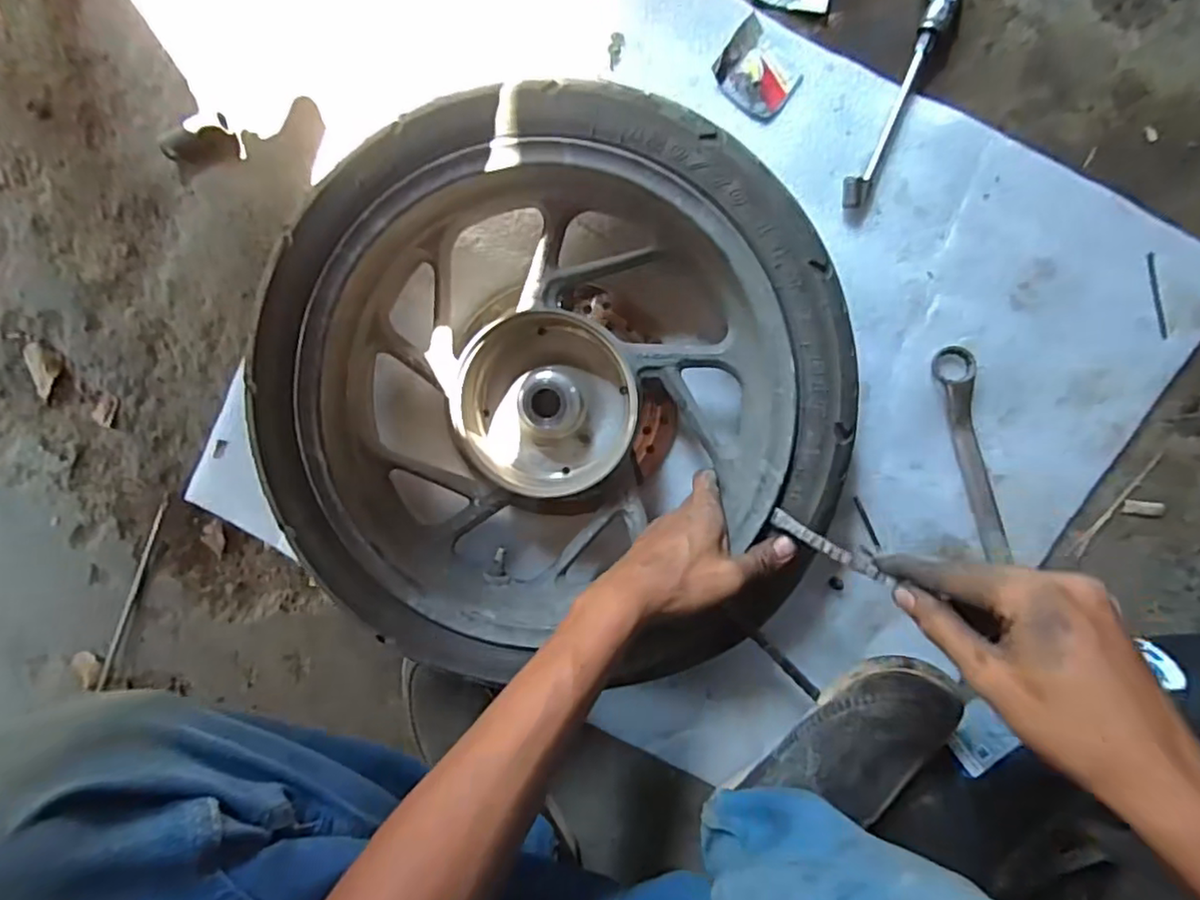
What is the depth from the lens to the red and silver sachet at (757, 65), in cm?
52.2
